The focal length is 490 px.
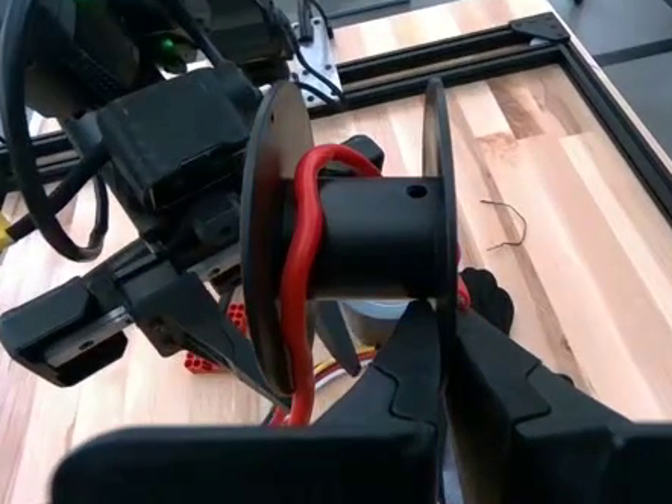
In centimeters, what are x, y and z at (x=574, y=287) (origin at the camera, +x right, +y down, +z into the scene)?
(21.8, 3.3, 43.1)

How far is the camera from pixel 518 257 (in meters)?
0.46

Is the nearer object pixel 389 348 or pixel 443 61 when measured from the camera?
pixel 389 348

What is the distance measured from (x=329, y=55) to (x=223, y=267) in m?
0.50

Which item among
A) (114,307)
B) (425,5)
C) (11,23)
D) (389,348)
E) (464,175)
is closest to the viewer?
(389,348)

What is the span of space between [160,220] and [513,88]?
51.4 cm

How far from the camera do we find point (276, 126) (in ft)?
0.37

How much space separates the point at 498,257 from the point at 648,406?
0.583 feet

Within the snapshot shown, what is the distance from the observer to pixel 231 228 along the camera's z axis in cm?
22.2

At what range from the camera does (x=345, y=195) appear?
11.2cm

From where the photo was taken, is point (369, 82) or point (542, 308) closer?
point (542, 308)

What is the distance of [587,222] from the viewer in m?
0.47

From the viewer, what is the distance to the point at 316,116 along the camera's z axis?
62.7cm

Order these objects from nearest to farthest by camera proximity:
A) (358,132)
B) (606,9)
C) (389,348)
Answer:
(389,348) < (358,132) < (606,9)

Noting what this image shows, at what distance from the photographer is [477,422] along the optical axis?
7.2cm

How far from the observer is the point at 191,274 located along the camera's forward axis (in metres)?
0.21

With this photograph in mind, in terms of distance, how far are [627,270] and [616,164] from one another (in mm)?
134

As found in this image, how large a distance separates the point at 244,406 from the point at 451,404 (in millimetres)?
381

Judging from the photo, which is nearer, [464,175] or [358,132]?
[464,175]

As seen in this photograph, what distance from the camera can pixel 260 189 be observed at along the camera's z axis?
0.333 feet

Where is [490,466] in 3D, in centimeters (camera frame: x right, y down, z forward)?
(2.1, 3.0, 6.6)

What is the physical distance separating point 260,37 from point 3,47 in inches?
14.92

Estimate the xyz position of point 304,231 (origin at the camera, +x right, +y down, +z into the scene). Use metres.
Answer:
(-0.007, -0.004, 0.106)
